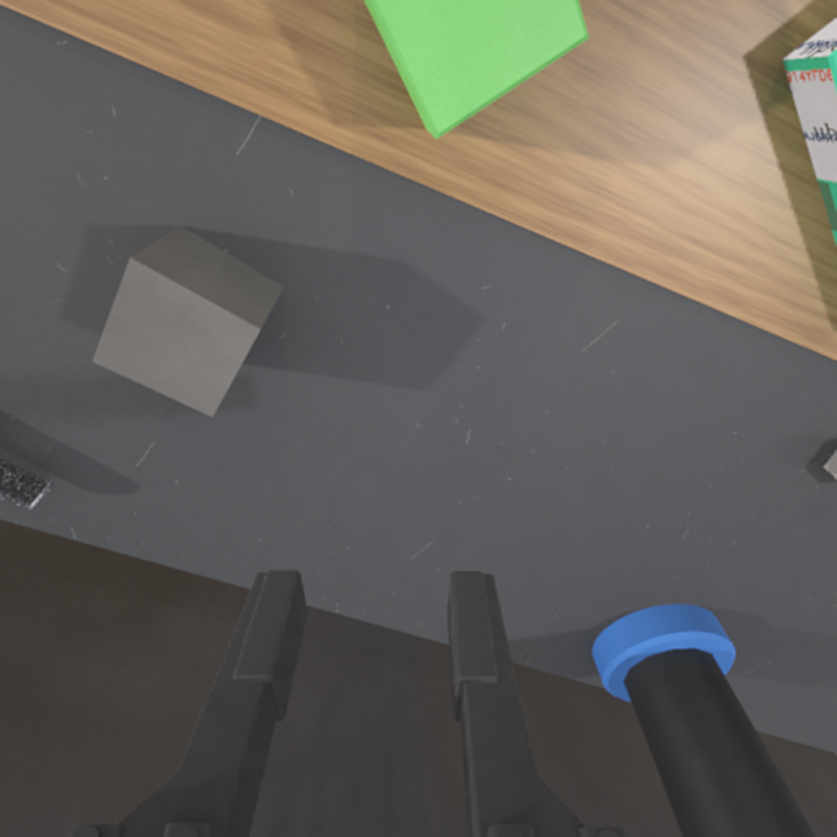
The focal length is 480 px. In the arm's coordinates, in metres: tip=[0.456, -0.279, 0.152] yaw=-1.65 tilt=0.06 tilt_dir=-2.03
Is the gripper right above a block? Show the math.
Block: at (186, 319)
Where the gripper would land: (382, 380)
Error right in the picture ≈ -0.060 m
Error up in the picture ≈ 0.046 m
Picture right, in the arm's axes = (cos(yaw), sin(yaw)) = (cos(-1.65), sin(-1.65)) = (-0.079, -0.997)
Picture up, in the arm's axes = (-sin(yaw), cos(yaw)) = (0.997, -0.079)
Move = error right × picture right + error up × picture up = -0.060 × (-0.079, -0.997) + 0.046 × (0.997, -0.079) = (0.051, 0.056) m
Goal = tip + move = (0.456, -0.279) + (0.051, 0.056) = (0.507, -0.223) m
Length of the move = √(0.051² + 0.056²) = 0.076 m
Lined up (within 0.02 m)? 0.076 ≥ 0.02, so no
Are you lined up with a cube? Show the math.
Cube: at (473, 50)
Where the gripper would land: (382, 380)
Error right in the picture ≈ 0.025 m
Error up in the picture ≈ 0.114 m
Picture right, in the arm's axes = (cos(yaw), sin(yaw)) = (cos(-1.65), sin(-1.65)) = (-0.079, -0.997)
Picture up, in the arm's axes = (-sin(yaw), cos(yaw)) = (0.997, -0.079)
Move = error right × picture right + error up × picture up = 0.025 × (-0.079, -0.997) + 0.114 × (0.997, -0.079) = (0.112, -0.034) m
Goal = tip + move = (0.456, -0.279) + (0.112, -0.034) = (0.568, -0.313) m
Length of the move = √(0.112² + (-0.034)²) = 0.117 m
Lined up (within 0.02 m)? 0.117 ≥ 0.02, so no
